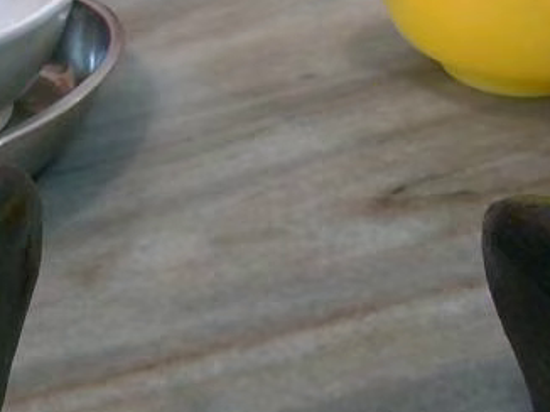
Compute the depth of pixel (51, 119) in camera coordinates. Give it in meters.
0.194 meters
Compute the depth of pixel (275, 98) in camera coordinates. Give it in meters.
0.253 meters
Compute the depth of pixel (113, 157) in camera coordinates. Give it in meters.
0.234 meters
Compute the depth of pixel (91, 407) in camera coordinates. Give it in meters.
0.159 meters
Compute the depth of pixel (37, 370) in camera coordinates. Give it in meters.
0.168 meters
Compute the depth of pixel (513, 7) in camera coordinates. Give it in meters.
0.192 meters
